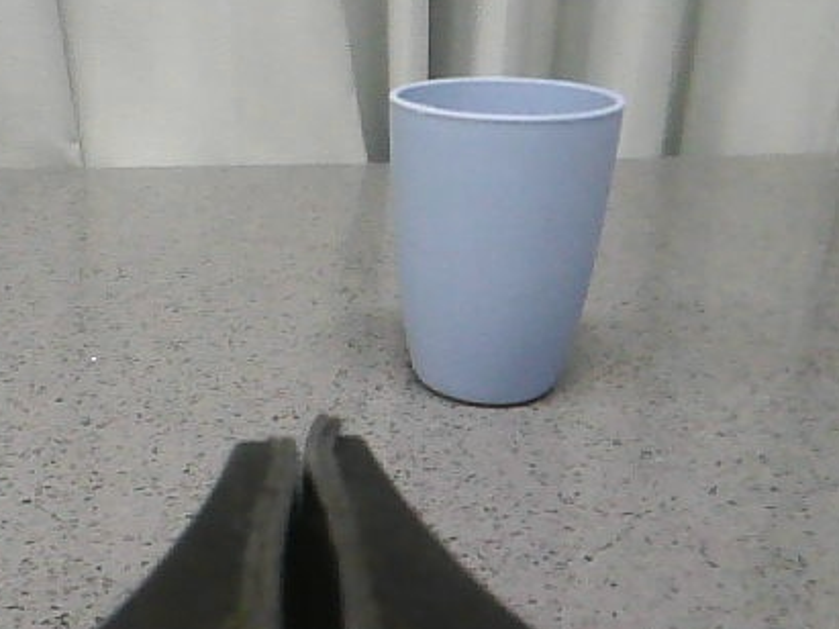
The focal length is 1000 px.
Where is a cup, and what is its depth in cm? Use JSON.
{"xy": [503, 162], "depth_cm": 31.1}
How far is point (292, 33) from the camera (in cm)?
65.9
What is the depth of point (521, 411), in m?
0.35
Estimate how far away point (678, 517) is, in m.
0.29
